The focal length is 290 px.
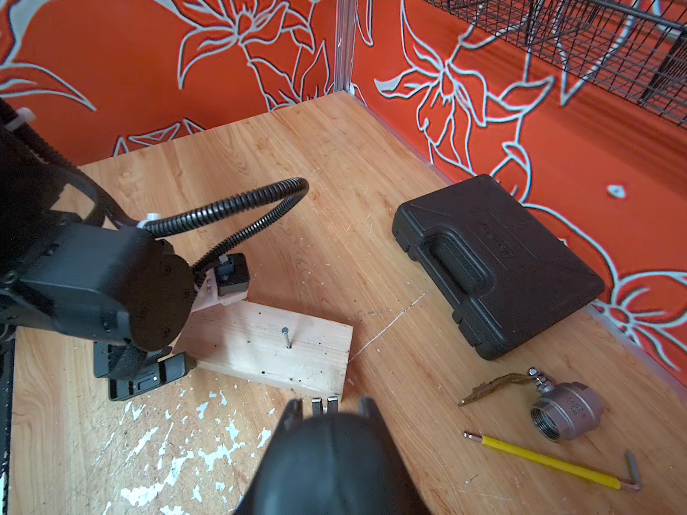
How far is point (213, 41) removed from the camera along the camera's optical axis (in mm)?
575

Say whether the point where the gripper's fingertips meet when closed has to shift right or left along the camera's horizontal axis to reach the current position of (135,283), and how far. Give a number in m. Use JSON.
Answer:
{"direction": "left", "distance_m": 0.115}

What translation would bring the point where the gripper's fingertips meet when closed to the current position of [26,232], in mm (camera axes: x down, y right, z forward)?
(-61, -173, 56)

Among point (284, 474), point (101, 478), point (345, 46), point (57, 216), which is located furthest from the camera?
point (345, 46)

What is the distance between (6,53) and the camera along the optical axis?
1.410 ft

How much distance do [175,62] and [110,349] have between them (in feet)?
1.83

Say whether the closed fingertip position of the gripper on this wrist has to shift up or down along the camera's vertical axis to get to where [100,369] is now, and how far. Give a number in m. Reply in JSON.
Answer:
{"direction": "down", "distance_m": 0.046}

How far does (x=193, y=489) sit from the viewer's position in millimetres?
297

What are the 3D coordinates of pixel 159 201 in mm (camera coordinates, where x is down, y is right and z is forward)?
(-95, -334, 507)

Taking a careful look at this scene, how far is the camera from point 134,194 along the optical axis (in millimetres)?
514

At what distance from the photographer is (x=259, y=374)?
0.33 metres

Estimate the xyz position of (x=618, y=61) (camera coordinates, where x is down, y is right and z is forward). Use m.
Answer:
(-0.207, 0.311, 0.335)

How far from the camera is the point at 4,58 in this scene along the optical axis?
43.2 centimetres

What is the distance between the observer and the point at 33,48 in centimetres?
44.2

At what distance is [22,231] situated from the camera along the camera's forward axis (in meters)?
0.15

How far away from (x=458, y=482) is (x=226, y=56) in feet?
2.59

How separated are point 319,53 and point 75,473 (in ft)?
2.76

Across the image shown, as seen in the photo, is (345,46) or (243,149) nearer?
(243,149)

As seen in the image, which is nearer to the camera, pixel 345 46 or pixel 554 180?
pixel 554 180

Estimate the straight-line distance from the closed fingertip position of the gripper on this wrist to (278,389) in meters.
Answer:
0.29

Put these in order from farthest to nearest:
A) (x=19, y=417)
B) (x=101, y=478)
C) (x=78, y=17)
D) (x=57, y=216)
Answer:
(x=78, y=17), (x=19, y=417), (x=101, y=478), (x=57, y=216)

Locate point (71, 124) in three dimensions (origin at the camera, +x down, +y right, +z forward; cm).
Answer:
(-24.1, -52.9, 53.1)

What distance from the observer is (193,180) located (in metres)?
0.54

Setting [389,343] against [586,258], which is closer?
[389,343]

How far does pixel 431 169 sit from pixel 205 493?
23.77 inches

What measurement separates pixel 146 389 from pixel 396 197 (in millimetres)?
464

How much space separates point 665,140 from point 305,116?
0.60 metres
